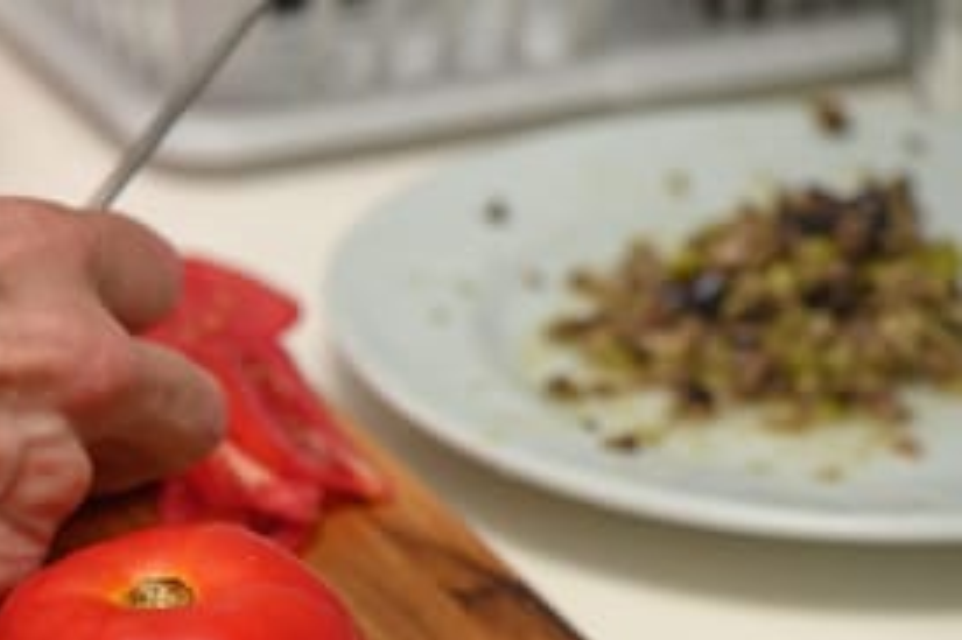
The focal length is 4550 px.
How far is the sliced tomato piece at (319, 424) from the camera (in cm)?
103.1
